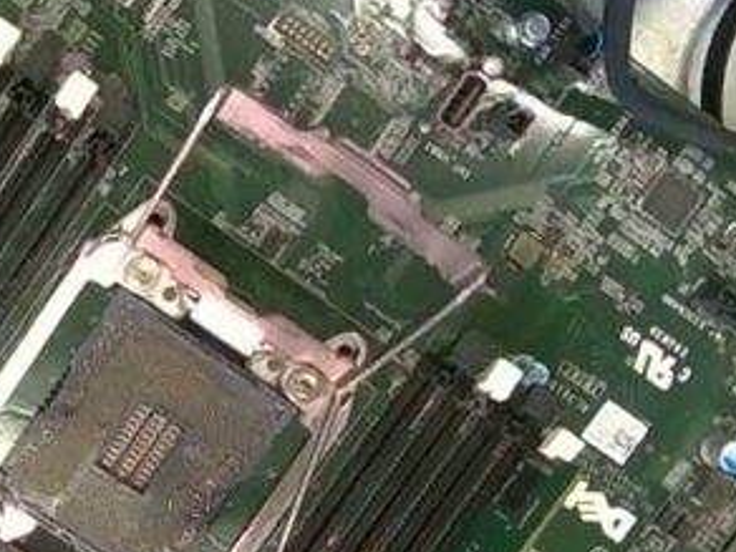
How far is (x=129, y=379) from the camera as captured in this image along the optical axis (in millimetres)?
234

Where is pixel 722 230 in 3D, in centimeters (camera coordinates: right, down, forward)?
(8.6, -1.1, 26.4)

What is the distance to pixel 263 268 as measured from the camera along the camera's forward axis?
0.24m

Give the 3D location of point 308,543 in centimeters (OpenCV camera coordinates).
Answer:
(-1.5, 6.6, 24.4)

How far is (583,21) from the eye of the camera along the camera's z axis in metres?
0.27

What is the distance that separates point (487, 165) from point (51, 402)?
12.1cm

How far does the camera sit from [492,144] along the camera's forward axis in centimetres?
25.2

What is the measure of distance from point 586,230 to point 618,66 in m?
0.04

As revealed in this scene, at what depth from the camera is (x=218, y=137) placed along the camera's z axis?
24.0 cm

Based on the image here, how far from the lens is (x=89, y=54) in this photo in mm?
234

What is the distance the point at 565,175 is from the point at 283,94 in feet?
0.24

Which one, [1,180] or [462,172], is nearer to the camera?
[1,180]

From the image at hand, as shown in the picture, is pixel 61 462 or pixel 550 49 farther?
pixel 550 49

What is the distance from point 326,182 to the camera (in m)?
0.24

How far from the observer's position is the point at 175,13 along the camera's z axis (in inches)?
9.34

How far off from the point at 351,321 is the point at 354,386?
0.02 m

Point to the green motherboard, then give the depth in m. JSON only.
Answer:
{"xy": [608, 301], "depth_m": 0.259}
